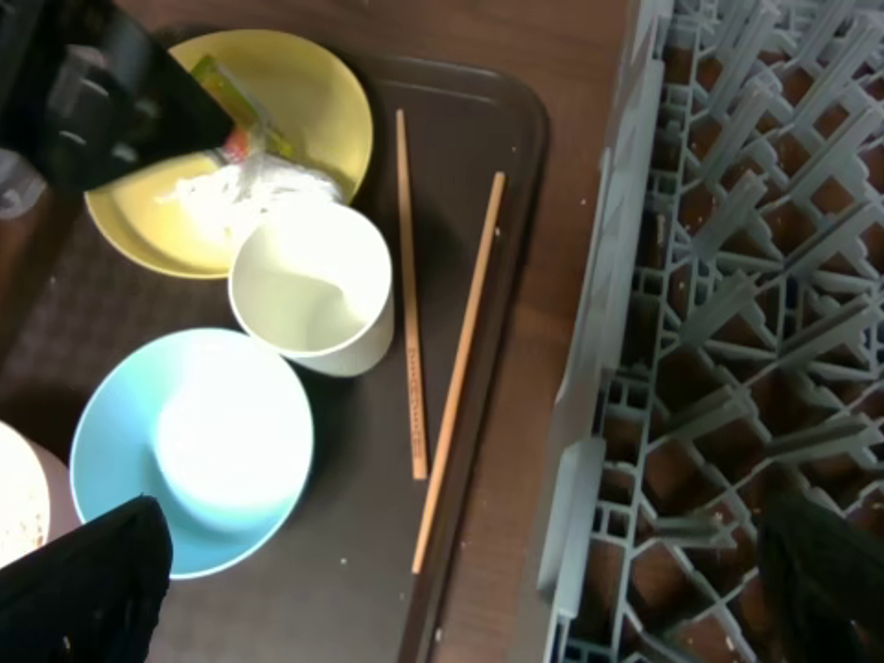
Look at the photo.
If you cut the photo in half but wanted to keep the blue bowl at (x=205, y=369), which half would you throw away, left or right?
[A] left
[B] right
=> B
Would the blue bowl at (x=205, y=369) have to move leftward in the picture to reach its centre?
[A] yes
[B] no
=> B
